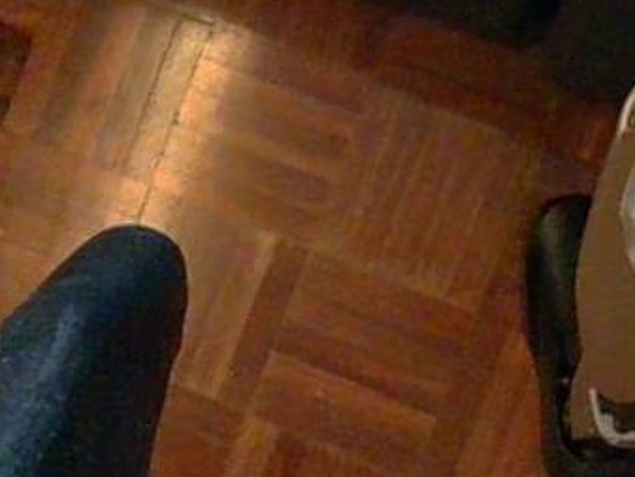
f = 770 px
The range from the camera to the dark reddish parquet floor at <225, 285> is 589 millimeters.
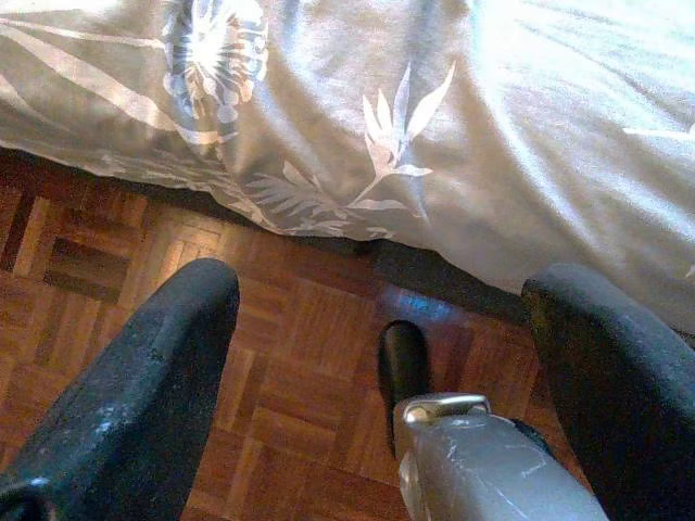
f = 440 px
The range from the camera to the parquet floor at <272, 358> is 674 millimeters.
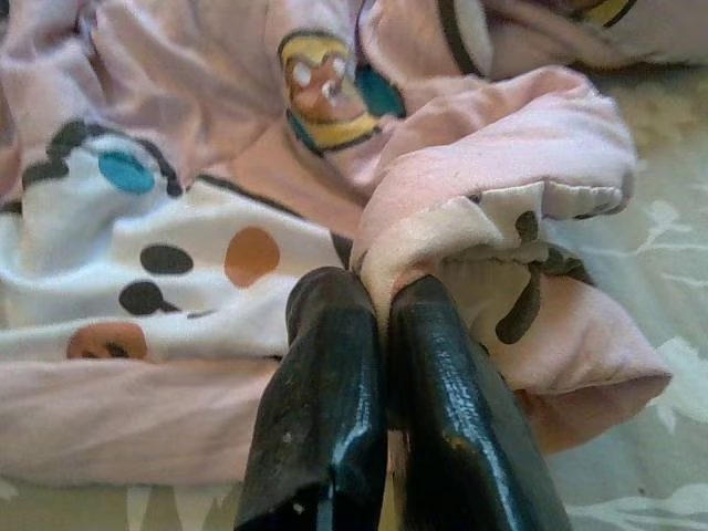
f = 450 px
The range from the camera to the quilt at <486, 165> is 116 millimeters.
